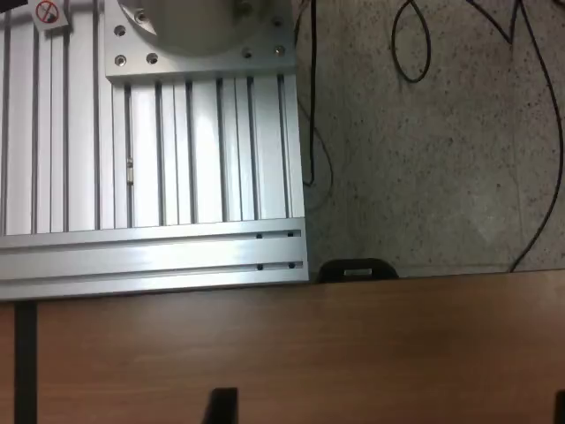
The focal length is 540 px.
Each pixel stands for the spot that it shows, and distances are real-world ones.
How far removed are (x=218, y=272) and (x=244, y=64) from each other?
0.635 ft

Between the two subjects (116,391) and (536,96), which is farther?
(536,96)

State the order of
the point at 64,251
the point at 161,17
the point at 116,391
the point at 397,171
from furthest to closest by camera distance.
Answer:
the point at 397,171, the point at 116,391, the point at 64,251, the point at 161,17

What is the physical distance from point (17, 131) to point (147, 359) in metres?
0.255

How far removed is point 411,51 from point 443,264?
48.9cm

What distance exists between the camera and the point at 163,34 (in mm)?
473

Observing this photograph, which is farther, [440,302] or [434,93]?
[434,93]

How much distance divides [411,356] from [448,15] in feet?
3.140

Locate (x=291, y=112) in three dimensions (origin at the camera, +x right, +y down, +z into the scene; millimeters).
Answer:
(10, -96, 510)

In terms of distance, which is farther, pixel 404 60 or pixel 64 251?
pixel 404 60

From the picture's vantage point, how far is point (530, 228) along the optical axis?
1183 millimetres

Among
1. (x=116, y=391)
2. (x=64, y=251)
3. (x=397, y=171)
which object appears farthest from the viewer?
(x=397, y=171)

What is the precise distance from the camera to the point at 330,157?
121.5 centimetres

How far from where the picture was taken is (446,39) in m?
1.243

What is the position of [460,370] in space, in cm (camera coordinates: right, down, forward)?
(17.7, 15.6, 54.0)

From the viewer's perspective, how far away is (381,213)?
1195 mm

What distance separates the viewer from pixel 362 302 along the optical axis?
552mm

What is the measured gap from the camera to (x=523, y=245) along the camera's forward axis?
46.41 inches

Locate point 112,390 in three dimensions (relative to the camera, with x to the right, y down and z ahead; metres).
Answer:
(-0.169, 0.178, 0.546)

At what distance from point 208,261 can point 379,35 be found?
92.7cm

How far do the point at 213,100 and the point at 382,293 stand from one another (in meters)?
0.257

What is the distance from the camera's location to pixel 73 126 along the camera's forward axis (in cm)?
51.5

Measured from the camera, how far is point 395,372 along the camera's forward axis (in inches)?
21.32
